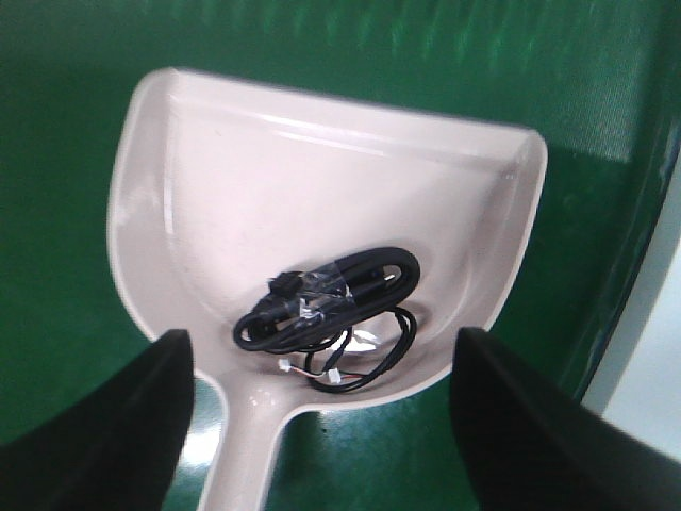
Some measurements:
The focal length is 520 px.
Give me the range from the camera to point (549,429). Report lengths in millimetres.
78 mm

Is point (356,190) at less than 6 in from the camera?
nope

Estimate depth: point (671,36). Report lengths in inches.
11.8 in

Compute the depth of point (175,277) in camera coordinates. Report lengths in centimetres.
32.3 cm

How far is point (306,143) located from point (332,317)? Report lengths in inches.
4.4 in

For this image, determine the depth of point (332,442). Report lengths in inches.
12.3 in

